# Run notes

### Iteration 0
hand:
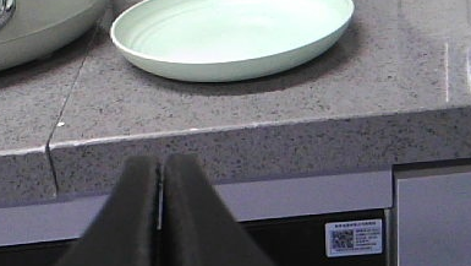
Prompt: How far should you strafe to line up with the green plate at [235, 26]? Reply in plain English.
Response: Something like 0.069 m right.


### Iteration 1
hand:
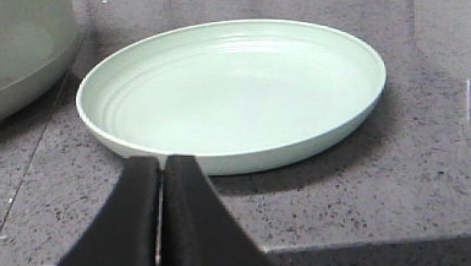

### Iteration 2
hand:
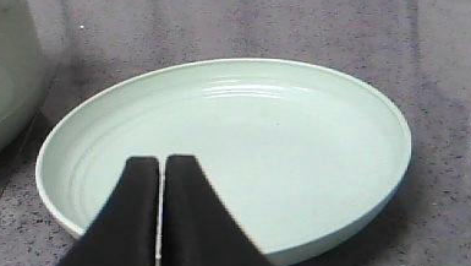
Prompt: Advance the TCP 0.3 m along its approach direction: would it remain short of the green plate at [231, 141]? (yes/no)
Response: no

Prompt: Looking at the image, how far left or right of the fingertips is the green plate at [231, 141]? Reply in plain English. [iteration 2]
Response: Close to 0.044 m right.

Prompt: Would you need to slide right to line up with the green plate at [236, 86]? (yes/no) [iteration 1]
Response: yes


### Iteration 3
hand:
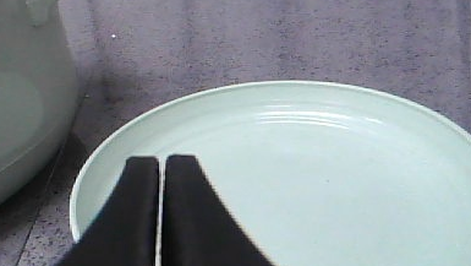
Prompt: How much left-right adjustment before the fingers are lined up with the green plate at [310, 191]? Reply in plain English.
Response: Roughly 0.077 m right.

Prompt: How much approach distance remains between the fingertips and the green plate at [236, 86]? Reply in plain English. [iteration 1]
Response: Around 0.288 m forward.

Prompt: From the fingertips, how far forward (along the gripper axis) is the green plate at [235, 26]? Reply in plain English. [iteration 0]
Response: The green plate at [235, 26] is 0.404 m ahead.

